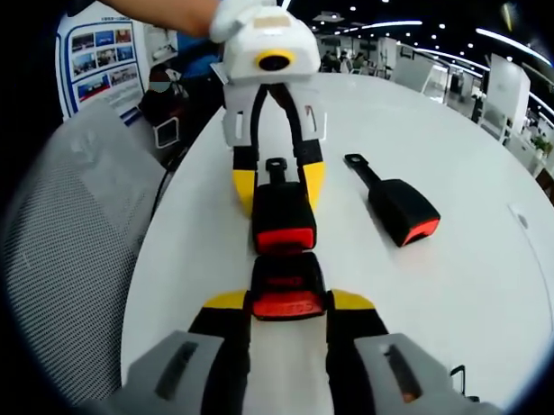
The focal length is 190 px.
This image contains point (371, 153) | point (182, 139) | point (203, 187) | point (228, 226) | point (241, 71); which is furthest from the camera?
point (182, 139)

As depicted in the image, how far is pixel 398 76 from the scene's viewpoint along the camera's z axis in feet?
3.428

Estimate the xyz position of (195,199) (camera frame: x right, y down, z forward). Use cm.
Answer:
(-10.3, -1.0, 22.6)

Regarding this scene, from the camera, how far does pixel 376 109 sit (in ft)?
1.432

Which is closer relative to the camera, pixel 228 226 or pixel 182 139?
pixel 228 226

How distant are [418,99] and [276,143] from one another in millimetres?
873

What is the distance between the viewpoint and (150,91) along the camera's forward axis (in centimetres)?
121.3

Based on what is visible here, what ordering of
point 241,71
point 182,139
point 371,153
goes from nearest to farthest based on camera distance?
point 241,71, point 371,153, point 182,139

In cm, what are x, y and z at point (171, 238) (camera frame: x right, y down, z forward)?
(-11.6, 3.4, 18.5)

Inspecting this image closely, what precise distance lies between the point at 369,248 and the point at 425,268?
6.0cm

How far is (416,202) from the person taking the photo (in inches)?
5.66

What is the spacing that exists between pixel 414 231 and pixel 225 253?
0.170 metres

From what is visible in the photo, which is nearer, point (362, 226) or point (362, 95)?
point (362, 226)

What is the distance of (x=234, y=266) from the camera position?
15.7 cm

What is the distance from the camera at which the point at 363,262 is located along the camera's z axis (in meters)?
0.144

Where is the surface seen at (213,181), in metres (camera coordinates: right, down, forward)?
(-0.086, -0.036, 0.248)

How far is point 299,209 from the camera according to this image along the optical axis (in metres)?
0.156

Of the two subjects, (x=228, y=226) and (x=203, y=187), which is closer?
(x=228, y=226)

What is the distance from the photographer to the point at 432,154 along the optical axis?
257 millimetres

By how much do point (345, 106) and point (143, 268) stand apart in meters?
0.558

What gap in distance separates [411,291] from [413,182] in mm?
157

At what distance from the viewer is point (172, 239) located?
0.183 meters

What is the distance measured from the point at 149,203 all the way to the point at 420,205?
331 millimetres
